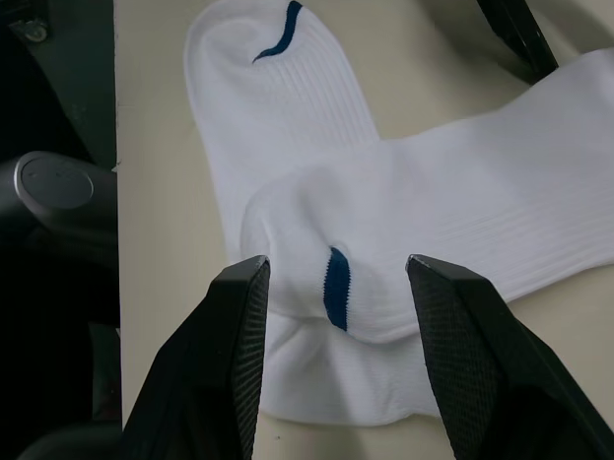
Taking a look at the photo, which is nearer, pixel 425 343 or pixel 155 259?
pixel 425 343

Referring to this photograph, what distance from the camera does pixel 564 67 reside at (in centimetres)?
17.4

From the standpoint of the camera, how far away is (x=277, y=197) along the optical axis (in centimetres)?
14.8

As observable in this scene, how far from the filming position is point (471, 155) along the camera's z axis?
159 millimetres

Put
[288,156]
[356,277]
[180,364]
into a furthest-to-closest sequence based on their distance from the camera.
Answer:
[288,156] > [356,277] > [180,364]

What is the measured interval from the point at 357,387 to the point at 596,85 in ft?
0.55

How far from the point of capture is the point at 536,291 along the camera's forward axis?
0.13 m

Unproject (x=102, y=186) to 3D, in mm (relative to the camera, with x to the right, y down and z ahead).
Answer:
(-188, -40, 351)

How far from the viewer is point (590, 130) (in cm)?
15.8

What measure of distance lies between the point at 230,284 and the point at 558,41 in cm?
19.9

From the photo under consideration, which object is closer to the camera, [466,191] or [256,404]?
[256,404]

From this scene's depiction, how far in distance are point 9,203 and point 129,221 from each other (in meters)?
0.19

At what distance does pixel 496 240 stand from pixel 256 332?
0.10 m

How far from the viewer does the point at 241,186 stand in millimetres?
165

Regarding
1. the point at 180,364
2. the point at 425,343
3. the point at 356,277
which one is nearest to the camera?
the point at 180,364

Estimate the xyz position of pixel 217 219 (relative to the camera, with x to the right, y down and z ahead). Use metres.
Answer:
(-0.037, -0.004, 0.160)

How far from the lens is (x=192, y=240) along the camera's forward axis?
15.7cm

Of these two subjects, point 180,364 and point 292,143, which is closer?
point 180,364

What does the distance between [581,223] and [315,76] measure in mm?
131

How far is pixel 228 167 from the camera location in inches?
6.72

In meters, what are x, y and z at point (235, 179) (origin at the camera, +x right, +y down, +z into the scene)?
(-0.031, -0.022, 0.167)

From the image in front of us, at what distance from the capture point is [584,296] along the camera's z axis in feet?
0.42

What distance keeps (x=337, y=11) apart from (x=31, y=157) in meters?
0.27
